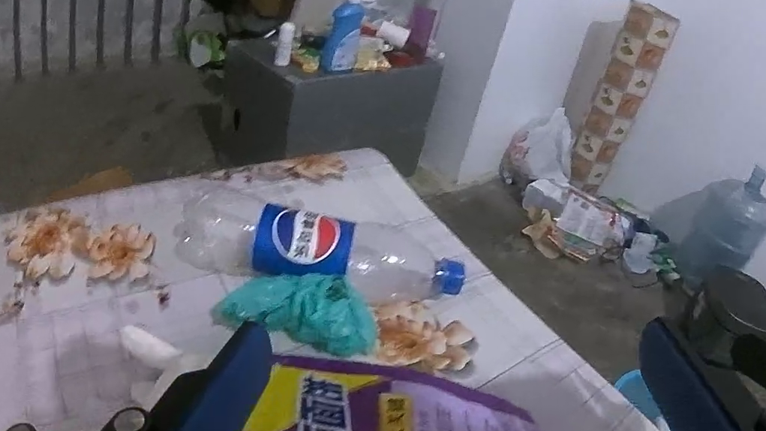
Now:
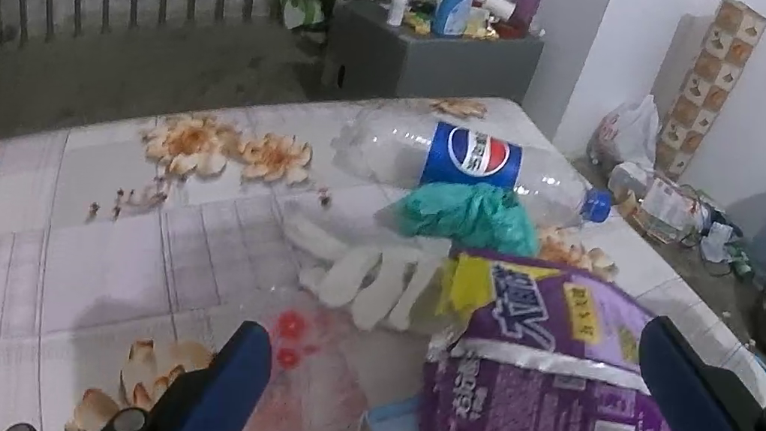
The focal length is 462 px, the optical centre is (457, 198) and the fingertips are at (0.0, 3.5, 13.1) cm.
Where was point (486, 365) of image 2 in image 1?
out of view
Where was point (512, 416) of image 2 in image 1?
out of view
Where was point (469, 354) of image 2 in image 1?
out of view
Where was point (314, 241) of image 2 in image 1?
[147, 348]
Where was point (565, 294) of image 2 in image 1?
[379, 408]
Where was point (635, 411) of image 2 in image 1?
out of view
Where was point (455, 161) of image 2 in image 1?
[281, 249]
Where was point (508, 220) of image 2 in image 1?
[332, 316]
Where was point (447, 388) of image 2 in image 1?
out of view
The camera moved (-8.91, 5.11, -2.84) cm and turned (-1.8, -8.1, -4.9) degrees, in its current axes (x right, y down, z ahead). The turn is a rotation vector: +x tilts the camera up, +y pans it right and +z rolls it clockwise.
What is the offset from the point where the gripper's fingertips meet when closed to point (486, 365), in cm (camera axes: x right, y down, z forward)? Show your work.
Match in image 1: out of view, so can't triangulate
Depth by eye ≈ 22.8 cm
Right of the camera ≈ 1.5 cm
Down from the camera ≈ 8.6 cm
From the fingertips = (right, down, depth) − fingertips = (1.5, 8.6, 22.8) − (0.0, 3.5, 13.1) = (1.5, 5.1, 9.7) cm
Between the fingers? no
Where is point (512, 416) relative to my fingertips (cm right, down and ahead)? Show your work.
Match in image 1: out of view, so can't triangulate
Depth by eye ≈ 21.5 cm
Right of the camera ≈ 2.8 cm
Down from the camera ≈ 11.1 cm
From the fingertips = (right, down, depth) − fingertips = (2.8, 11.1, 21.5) − (0.0, 3.5, 13.1) = (2.8, 7.6, 8.4) cm
Between the fingers? no
